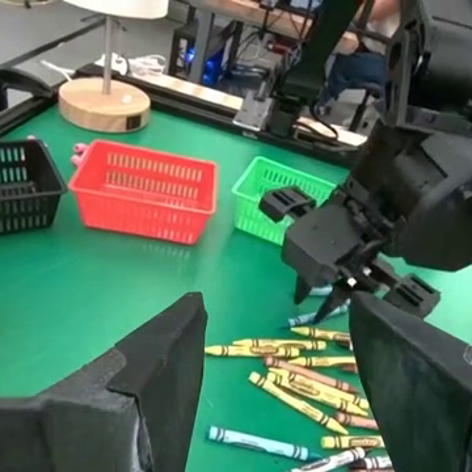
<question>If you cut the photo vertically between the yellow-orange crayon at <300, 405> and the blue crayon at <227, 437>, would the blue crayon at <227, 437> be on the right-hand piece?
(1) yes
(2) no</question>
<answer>2</answer>
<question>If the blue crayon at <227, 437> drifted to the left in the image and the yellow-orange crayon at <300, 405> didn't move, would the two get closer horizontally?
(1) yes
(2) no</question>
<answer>2</answer>
